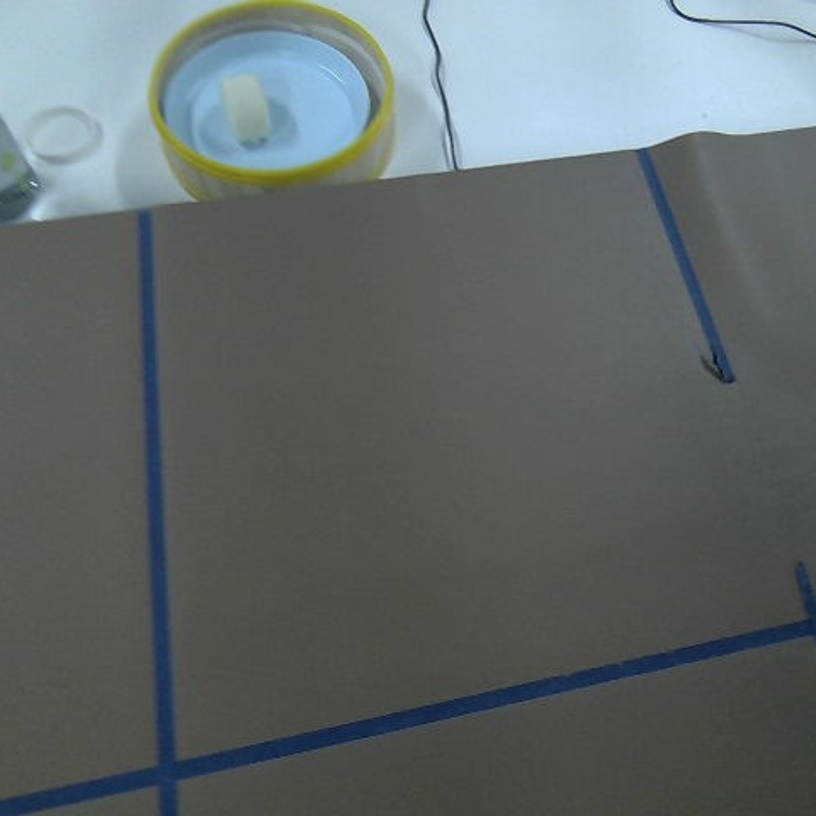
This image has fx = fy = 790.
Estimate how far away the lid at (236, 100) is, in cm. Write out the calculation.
True span: about 17.8 cm
Edge pixels: (162, 100), (369, 100)
Span in the image = 369 - 162 = 207 px
Depth = focal length * true span / span in the image = 790 * 17.8 / 207 = 67.9 cm
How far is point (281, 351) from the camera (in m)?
0.547
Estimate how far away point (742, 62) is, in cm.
84.2
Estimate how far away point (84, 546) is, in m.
0.482
